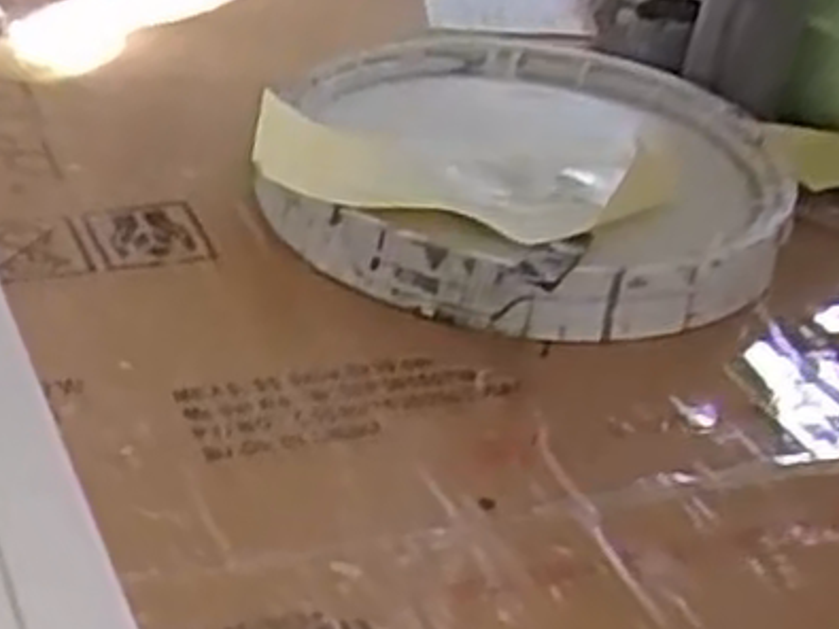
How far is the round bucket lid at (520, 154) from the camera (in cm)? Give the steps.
Opposite edges: (256, 127), (788, 235)
Physical span ≈ 31.0 cm
Span in the image = √((788 - 256)² + (235 - 127)²) = 543 px
Focal length ≈ 1440 px
Depth = focal length × physical span / span in the image = 1440 × 31.0 / 543 = 82.2 cm
